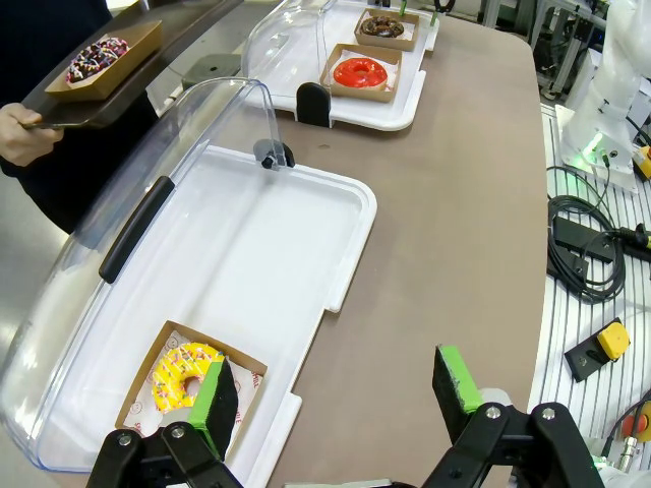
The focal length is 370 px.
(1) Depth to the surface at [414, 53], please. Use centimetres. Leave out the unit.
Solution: 66.1
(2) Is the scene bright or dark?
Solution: Bright and evenly lit
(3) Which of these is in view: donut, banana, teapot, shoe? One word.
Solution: Donut
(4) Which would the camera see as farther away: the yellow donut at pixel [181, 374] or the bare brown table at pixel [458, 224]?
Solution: bare brown table
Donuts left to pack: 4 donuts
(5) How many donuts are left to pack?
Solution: There are 4 donuts left to pack.
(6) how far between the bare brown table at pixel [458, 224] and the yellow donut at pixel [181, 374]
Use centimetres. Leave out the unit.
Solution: 38.8
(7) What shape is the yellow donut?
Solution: Round with a center hole
